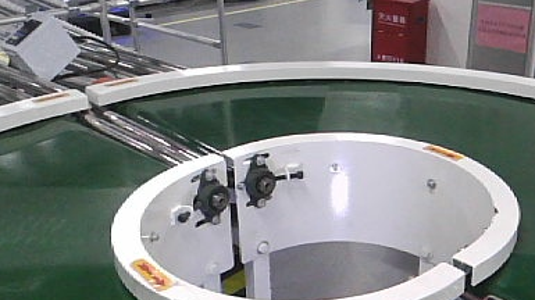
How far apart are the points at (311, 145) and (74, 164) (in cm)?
46.5
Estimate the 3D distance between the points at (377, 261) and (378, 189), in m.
1.20
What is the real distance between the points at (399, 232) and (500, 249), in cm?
42.6
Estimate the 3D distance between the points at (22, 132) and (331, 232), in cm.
71.6
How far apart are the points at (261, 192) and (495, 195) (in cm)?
44.0
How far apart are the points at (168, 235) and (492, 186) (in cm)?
55.1
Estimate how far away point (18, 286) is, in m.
0.95
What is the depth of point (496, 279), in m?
0.95
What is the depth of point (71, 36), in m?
2.02
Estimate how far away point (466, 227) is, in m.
1.23
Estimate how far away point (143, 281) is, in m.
0.89
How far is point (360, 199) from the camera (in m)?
1.38
